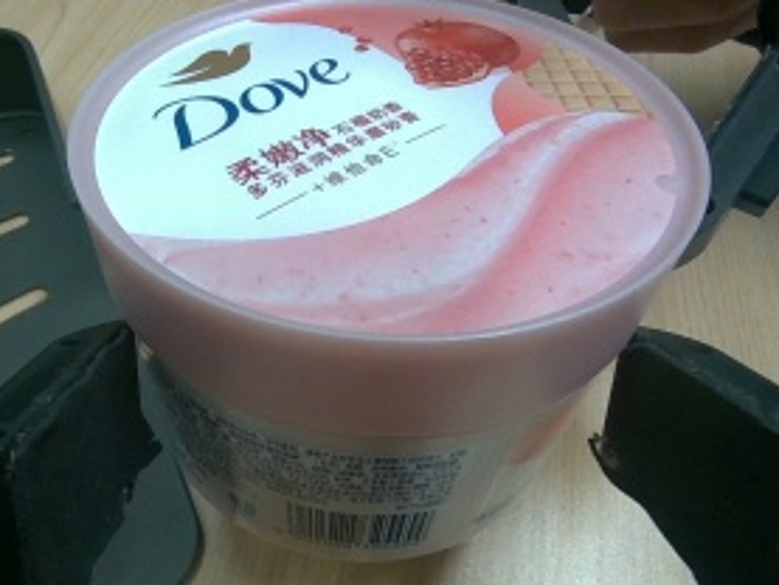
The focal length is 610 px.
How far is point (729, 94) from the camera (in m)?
0.263
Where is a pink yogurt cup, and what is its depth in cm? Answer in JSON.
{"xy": [389, 181], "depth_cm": 7.6}
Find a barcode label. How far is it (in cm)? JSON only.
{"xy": [352, 530], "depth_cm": 9.3}
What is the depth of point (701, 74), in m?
0.274
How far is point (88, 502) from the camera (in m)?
0.078
